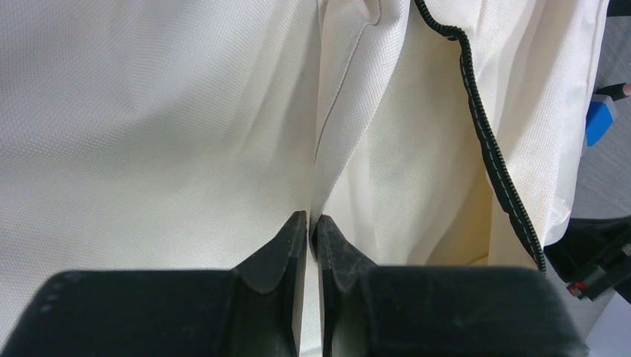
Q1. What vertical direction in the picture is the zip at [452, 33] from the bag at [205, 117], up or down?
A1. up

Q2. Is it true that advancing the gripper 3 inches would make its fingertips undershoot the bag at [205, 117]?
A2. no

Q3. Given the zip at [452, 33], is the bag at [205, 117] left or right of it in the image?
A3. left

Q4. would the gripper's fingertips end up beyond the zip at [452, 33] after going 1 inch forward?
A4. no

